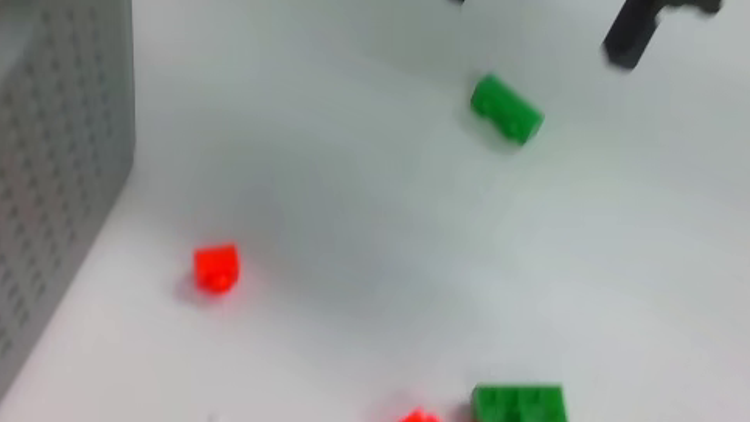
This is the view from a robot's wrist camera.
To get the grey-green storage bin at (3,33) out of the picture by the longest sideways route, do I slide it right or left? right
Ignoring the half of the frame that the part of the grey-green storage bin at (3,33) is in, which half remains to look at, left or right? right
